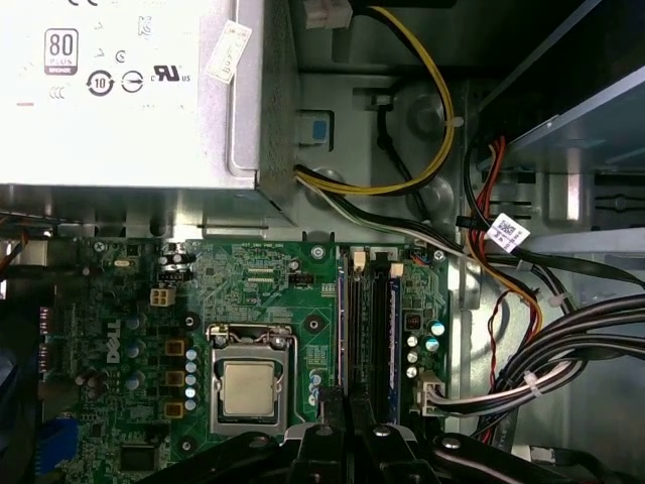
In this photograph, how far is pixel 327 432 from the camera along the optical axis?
0.109m

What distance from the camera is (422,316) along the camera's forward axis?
9.30 inches

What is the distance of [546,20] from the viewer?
0.173 metres

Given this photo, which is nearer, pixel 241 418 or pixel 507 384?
pixel 507 384

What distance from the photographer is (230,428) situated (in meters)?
0.233

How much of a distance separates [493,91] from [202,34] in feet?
0.610

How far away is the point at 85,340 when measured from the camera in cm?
24.0

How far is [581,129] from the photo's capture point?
0.533 feet

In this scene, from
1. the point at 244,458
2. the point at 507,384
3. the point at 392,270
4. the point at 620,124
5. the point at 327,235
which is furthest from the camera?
the point at 327,235

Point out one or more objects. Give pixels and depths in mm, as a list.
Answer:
- power supply (122, 90): 101 mm
- CPU socket (250, 388): 233 mm

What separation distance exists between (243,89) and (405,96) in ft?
0.581

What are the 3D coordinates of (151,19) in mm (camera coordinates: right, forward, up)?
(-43, 101, 58)

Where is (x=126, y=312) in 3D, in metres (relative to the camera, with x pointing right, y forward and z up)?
(-0.117, 0.240, -0.040)

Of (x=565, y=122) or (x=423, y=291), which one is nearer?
(x=565, y=122)

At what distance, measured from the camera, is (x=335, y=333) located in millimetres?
235

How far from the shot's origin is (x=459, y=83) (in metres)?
0.246

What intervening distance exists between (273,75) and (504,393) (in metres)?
0.164

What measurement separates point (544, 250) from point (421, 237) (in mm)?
81
